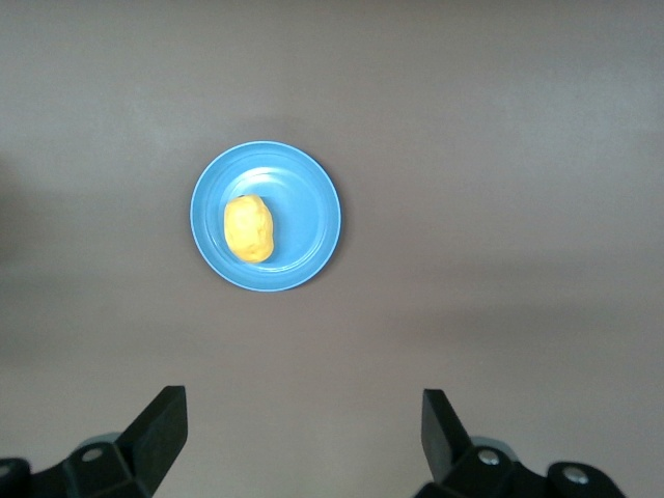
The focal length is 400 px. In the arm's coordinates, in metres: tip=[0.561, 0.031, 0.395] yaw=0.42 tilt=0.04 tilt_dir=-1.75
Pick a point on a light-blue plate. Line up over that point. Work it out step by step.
Light-blue plate: at (271, 170)
Spot straight below the gripper: (330, 253)
Error right in the image ≈ -0.077 m
Error up in the image ≈ 0.110 m
Image right, in the arm's axes = (cos(yaw), sin(yaw)) = (cos(0.42), sin(0.42)) = (0.913, 0.408)
Image up, in the arm's axes = (-sin(yaw), cos(yaw)) = (-0.408, 0.913)
Move = error right × image right + error up × image up = -0.077 × (0.913, 0.408) + 0.110 × (-0.408, 0.913) = (-0.115, 0.069) m
Goal = tip + move = (0.561, 0.031) + (-0.115, 0.069) = (0.446, 0.100) m
Length of the move = √((-0.115)² + 0.069²) = 0.134 m
Lined up before moving (within 0.02 m)? 0.134 ≥ 0.02, so no
